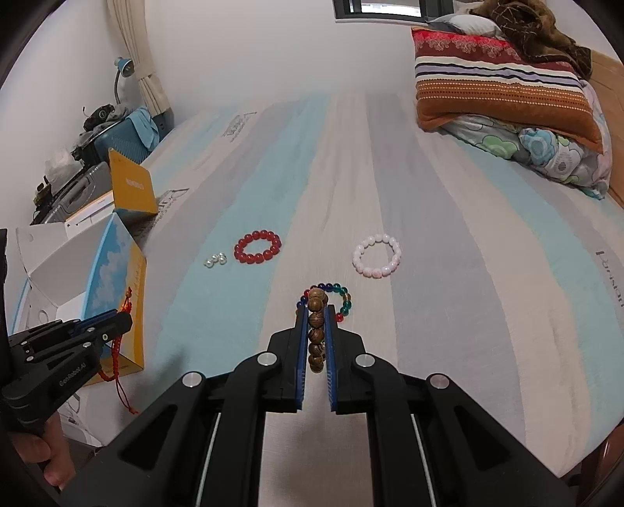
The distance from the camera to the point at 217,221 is 43cm.
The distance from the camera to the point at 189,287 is 32cm.
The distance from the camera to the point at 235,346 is 25cm.
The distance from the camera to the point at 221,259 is 35cm.
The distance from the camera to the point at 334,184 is 48cm.
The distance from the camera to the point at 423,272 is 29cm.
